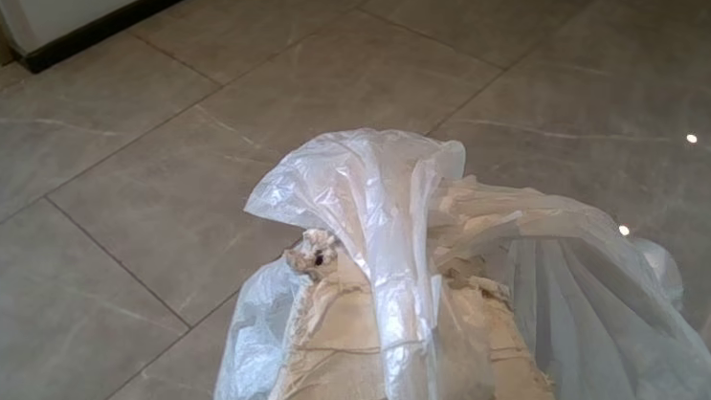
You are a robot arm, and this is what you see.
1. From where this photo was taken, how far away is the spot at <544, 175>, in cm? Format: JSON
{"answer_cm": 109.9}
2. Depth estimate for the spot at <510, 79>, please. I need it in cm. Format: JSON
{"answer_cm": 130.3}
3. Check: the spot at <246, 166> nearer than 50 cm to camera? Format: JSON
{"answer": false}
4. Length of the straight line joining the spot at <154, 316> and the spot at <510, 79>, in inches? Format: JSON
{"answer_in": 33.4}
